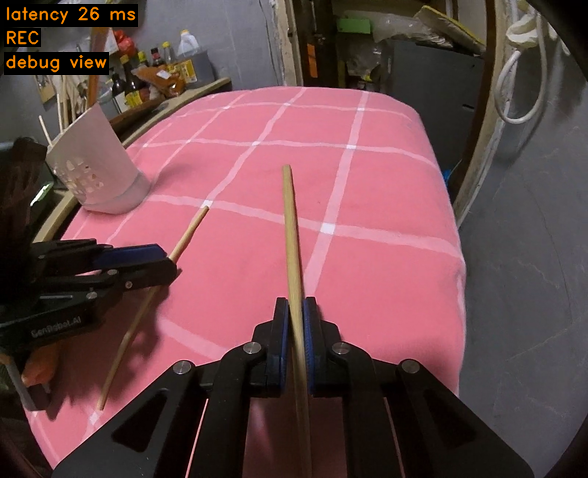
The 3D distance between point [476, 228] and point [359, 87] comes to 1.304 m.
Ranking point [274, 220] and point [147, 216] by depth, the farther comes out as point [147, 216].
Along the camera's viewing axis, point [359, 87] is 1.346 m out.
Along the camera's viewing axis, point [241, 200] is 0.185 m out.
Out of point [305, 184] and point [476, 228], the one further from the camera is point [476, 228].
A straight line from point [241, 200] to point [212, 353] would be 0.123 m long.
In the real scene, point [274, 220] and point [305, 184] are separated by 0.045 m, point to point.
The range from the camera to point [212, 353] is 0.113 m.
